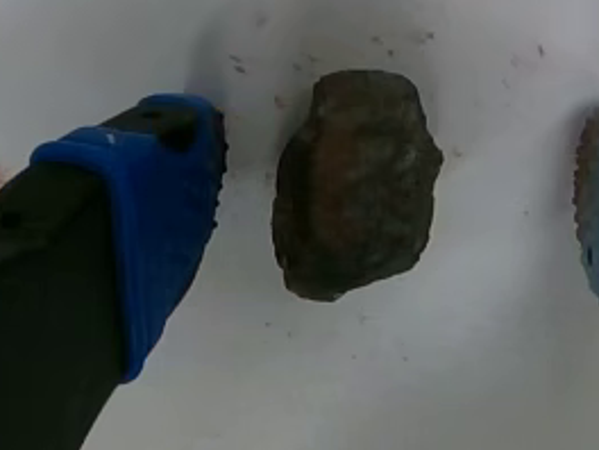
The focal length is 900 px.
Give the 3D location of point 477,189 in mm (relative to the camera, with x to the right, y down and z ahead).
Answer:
(24, -5, 120)

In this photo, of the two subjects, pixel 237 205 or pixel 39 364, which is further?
pixel 237 205

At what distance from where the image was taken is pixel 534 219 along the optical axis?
0.122 m

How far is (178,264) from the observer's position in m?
0.120

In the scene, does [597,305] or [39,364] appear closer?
[39,364]

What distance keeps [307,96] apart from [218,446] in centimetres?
6.4

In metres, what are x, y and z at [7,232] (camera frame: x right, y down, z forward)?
(-0.030, 0.001, 0.093)

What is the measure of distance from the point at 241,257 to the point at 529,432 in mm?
55

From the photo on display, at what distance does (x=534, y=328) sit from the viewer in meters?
0.133

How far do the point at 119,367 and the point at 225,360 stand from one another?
25 millimetres

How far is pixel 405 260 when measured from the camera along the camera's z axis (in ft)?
0.349

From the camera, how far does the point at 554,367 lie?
0.449 feet

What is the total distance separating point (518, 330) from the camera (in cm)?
13.3

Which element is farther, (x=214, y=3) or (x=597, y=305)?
(x=597, y=305)

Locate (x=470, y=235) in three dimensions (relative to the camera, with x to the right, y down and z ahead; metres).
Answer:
(0.024, 0.001, 0.124)

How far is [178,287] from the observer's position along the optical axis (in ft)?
0.400

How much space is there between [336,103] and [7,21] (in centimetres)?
4.2

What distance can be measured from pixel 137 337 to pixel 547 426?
0.224 ft

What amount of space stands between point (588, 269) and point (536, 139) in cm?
1.9

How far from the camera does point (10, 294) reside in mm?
86

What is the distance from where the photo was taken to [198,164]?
113 mm
